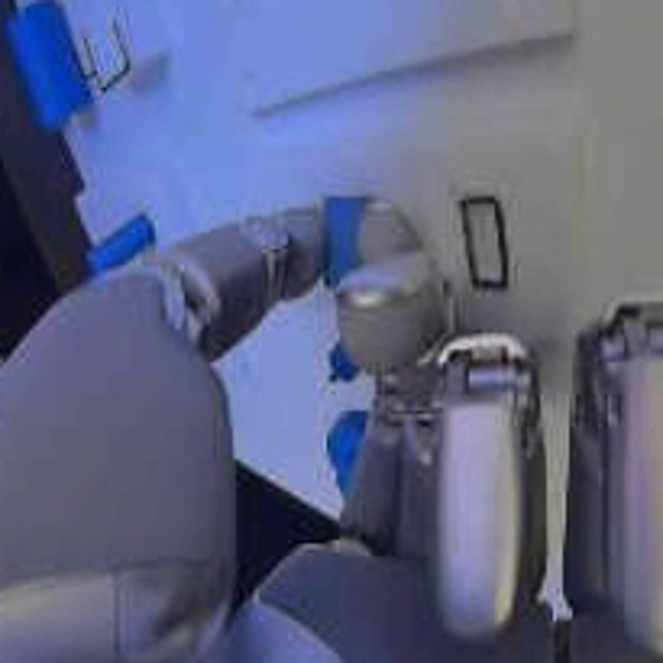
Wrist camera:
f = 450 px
Can you tell how much farther the camera is from point (363,198) than from point (451,124)? (Unit: mm) Roughly is fine. Tell me briefly.
Answer: From the camera, point (363,198) is more distant than point (451,124) by 26 mm.
what is distance of point (418,208) to the camera
(Unit: mm) Roughly is fine. Tell me briefly.
Answer: The camera is separated from point (418,208) by 128 mm.
I'd like the distance from the camera to point (130,247). (Unit: mm) Roughly is fine. Tell me briefly.
Answer: Along the camera's viewing axis, point (130,247) is 226 mm out.
From where the camera is, is point (143,98) the more distant one compared to point (515,247)? Write 1 for yes and 0 for no.
Answer: 1
How far is point (363,198) from point (418,208)? (Unit: mm) Roughly is fine. Tell me briefly.
Answer: The Euclidean distance from point (363,198) to point (418,208) measures 18 mm.
Find the distance between point (454,195) and the camera. (Unit: mm) Roughly is fine. Tell me briefly.
Answer: Seen from the camera, point (454,195) lies at a depth of 120 mm.
distance from point (454,195) to point (143,98)? (Unit: mm) Roughly is fine. Tell me briefly.
Answer: A string stretched from point (454,195) to point (143,98) would measure 160 mm.
how far point (515,247) from point (451,124)
(Unit: mm) Roughly is fine. Tell me briefly.
Answer: Point (515,247) and point (451,124) sit about 32 mm from each other.
